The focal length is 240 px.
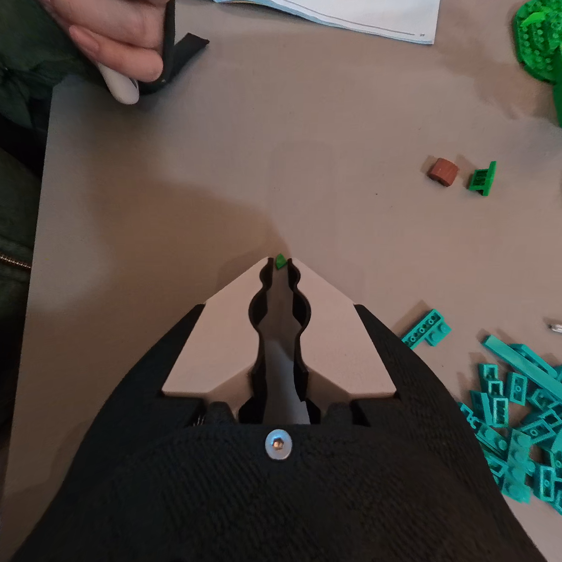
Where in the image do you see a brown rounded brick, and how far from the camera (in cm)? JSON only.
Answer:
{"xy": [443, 171], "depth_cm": 16.7}

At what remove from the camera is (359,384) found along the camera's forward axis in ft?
0.216

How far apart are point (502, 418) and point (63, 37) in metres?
0.356

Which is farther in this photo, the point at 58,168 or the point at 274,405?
the point at 58,168

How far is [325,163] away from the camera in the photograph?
175 mm

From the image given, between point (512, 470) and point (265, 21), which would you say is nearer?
point (512, 470)

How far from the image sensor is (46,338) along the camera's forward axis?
14.3 cm

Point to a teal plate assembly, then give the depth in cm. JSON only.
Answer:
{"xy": [426, 332], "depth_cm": 14.1}

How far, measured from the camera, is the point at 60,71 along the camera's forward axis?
0.177 m

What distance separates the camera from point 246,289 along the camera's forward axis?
105 millimetres

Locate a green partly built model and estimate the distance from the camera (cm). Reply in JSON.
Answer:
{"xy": [541, 42], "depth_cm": 19.5}

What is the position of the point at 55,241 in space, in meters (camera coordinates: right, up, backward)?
(-0.151, 0.027, -0.158)

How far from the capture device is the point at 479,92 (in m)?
0.192

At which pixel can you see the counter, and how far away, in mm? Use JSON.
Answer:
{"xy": [243, 152], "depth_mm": 177}

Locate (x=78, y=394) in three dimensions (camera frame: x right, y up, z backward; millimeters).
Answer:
(-117, -65, -136)

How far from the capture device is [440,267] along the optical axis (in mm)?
157

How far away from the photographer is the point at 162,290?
0.496 feet

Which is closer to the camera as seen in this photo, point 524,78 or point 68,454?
point 68,454

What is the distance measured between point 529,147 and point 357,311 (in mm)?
215

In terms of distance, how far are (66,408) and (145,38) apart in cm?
21.8

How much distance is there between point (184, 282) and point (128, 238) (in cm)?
5.0

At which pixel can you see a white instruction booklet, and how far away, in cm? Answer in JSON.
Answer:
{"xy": [349, 15], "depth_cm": 21.0}
